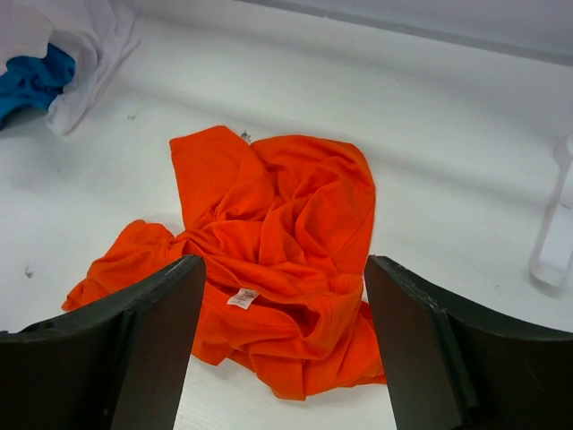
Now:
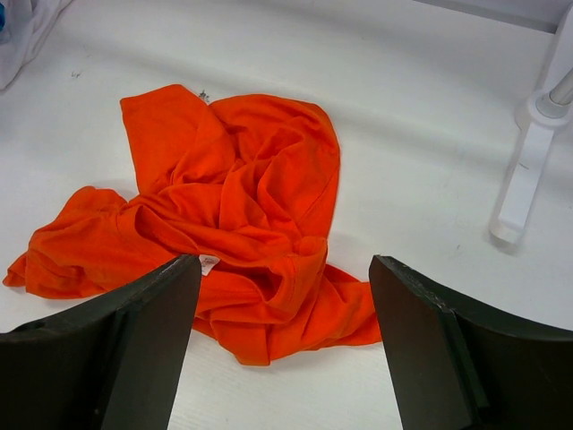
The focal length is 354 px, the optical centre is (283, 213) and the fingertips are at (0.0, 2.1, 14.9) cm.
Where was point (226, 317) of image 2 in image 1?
[265, 351]
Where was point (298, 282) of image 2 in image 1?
[334, 319]
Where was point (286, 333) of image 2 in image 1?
[322, 369]
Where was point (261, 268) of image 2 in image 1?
[299, 305]
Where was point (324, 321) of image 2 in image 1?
[360, 358]
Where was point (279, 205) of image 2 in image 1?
[316, 242]
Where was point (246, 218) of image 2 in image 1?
[284, 254]
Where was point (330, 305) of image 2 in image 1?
[366, 343]
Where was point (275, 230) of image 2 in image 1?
[312, 267]
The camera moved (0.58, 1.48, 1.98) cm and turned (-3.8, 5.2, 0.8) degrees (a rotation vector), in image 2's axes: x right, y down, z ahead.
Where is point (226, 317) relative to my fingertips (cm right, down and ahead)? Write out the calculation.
In image 1: (265, 351)
Lens distortion: small
With the camera's turn undone = (265, 351) rotated by (3.8, -5.2, -0.8) degrees = (235, 326)
Disparity in x = 235 − 226 = 9 px, too small to triangulate
Estimated depth ≈ 33.5 cm
Right of the camera = (x − centre x) × depth / focal length = (226 − 283) × 33.5 / 354 = -5.4 cm
Down from the camera = (y − centre y) × depth / focal length = (317 − 213) × 33.5 / 354 = 9.8 cm
From the fingertips = (right, down, depth) − fingertips = (-5.4, 9.8, 33.5) − (0.0, 2.1, 14.9) = (-5.4, 7.7, 18.6) cm
Is that point where the fingertips would close? no
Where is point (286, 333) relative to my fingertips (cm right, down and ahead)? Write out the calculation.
In image 1: (322, 369)
Lens distortion: small
With the camera's turn undone = (322, 369) rotated by (3.8, -5.2, -0.8) degrees = (291, 341)
Disparity in y = 341 − 333 = 8 px, too small to triangulate
Estimated depth ≈ 33.9 cm
Right of the camera = (x − centre x) × depth / focal length = (286 − 283) × 33.9 / 354 = 0.3 cm
Down from the camera = (y − centre y) × depth / focal length = (333 − 213) × 33.9 / 354 = 11.5 cm
From the fingertips = (right, down, depth) − fingertips = (0.3, 11.5, 33.9) − (0.0, 2.1, 14.9) = (0.3, 9.4, 19.0) cm
Is that point where the fingertips would close? no
